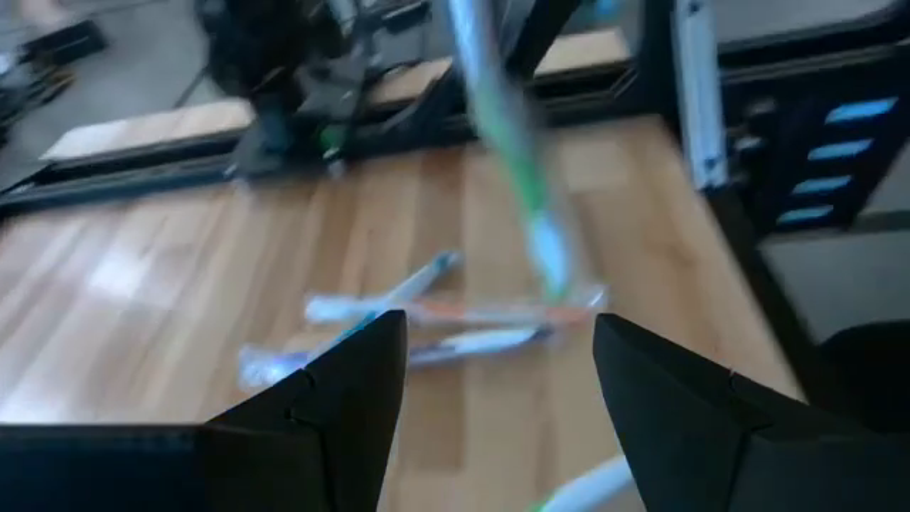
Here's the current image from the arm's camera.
[request] What is the fingertip distance to the blurred wrapped toothbrush located at [514, 142]?
[reply] 0.048 m.
